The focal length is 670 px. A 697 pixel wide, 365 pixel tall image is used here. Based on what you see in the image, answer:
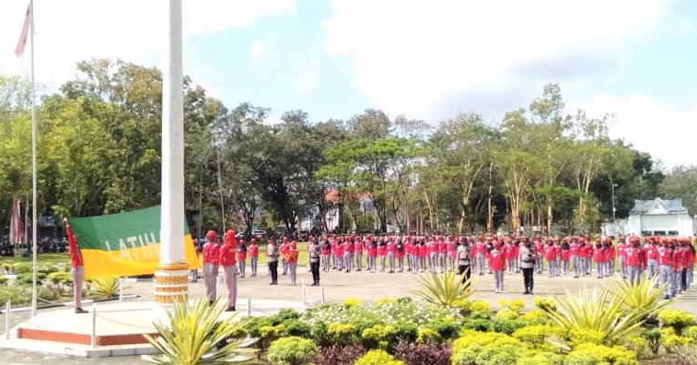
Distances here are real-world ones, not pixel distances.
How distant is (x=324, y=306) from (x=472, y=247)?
62.0ft

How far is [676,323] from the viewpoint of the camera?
1106cm

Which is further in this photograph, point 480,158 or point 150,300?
point 480,158

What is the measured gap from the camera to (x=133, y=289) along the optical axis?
2382 cm

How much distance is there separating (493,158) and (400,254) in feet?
97.9

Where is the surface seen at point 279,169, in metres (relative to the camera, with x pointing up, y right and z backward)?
(1.31, -6.80, -65.84)

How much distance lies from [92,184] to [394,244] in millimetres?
31288

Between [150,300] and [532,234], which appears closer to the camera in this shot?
[150,300]

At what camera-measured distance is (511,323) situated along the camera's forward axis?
35.6 feet

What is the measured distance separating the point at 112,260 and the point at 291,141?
175 feet

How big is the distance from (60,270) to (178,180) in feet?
59.4

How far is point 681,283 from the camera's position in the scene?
829 inches

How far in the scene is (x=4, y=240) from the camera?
61.3 m

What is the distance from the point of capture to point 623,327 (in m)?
9.92

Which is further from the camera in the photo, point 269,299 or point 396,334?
point 269,299

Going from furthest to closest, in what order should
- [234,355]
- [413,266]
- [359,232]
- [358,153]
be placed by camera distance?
[359,232] → [358,153] → [413,266] → [234,355]

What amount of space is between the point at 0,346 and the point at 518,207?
52088 millimetres

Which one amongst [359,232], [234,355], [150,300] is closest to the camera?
[234,355]

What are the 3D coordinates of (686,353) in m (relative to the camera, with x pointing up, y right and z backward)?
(-2.37, 4.69, -9.26)

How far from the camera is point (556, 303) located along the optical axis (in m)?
10.7

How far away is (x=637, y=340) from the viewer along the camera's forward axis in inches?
381

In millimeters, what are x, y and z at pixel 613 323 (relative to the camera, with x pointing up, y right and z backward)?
(-2054, 3879, -9761)

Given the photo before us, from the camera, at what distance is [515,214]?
59.7 metres
